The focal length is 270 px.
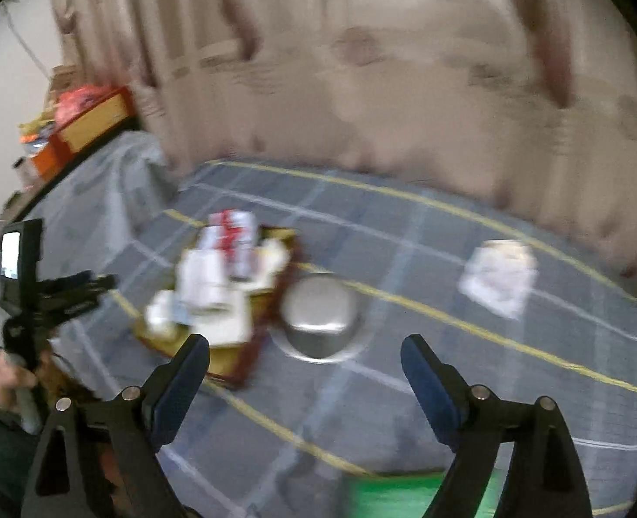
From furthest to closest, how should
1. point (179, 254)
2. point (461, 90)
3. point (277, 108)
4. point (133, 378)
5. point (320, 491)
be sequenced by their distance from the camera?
1. point (277, 108)
2. point (179, 254)
3. point (461, 90)
4. point (133, 378)
5. point (320, 491)

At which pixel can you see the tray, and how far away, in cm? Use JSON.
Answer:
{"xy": [281, 299], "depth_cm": 34.9}

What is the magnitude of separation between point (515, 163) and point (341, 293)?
1.239 ft

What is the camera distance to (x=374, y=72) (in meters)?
0.365

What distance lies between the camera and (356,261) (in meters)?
0.401

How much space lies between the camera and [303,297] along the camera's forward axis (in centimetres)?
31.9

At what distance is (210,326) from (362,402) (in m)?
0.201

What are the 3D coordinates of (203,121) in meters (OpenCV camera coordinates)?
(-0.297, -0.364, 0.590)

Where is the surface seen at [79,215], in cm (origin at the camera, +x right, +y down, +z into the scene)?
(-79.4, -15.3, 62.2)

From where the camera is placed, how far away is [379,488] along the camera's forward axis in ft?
0.559

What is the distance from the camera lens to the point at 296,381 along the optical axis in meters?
0.288

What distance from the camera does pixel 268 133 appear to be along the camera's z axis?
0.571m

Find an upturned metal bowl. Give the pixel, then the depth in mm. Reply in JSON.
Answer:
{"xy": [322, 312], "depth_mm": 305}

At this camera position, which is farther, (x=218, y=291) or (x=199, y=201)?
(x=199, y=201)

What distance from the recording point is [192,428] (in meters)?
0.247

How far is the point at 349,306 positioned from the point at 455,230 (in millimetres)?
254

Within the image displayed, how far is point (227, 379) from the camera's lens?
26.5cm

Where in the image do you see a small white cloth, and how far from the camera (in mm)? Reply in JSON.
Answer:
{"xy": [498, 277], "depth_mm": 331}

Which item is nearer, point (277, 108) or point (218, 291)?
point (218, 291)

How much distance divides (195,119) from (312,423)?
701 mm
